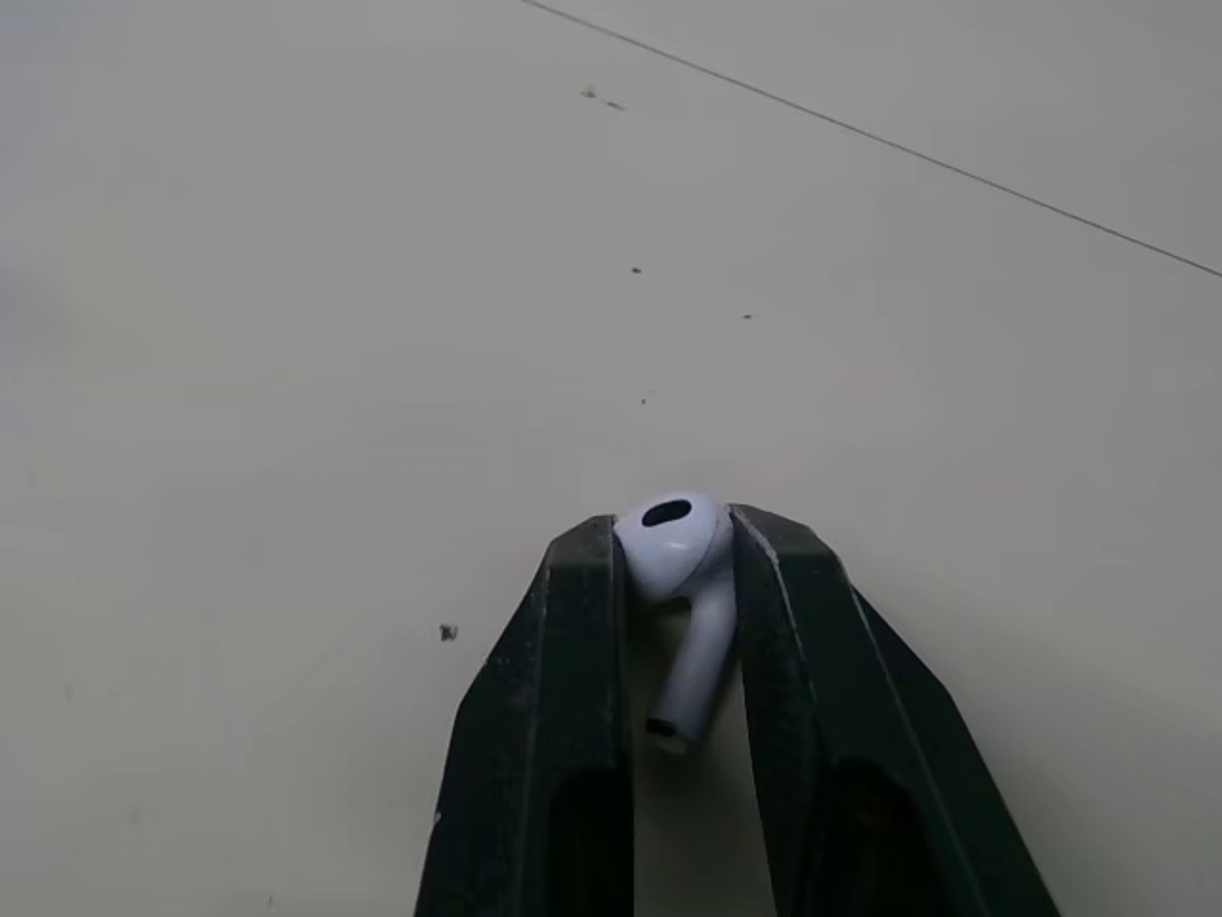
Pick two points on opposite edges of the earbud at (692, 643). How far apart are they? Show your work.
Physical size ≈ 2.8 cm
Edge pixels: (668, 495), (706, 725)
Size in the image = sqrt((706 - 668)^2 + (725 - 495)^2) = 233 px
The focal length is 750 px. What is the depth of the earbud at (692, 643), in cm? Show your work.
Distance = focal length * physical size / size in the image = 750 * 2.8 / 233 = 9.0 cm
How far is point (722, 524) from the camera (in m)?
0.092
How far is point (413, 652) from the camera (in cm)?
9.9
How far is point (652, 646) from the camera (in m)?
0.094
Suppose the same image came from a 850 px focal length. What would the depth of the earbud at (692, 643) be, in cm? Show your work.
Distance = focal length * physical size / size in the image = 850 * 2.8 / 233 = 10.2 cm
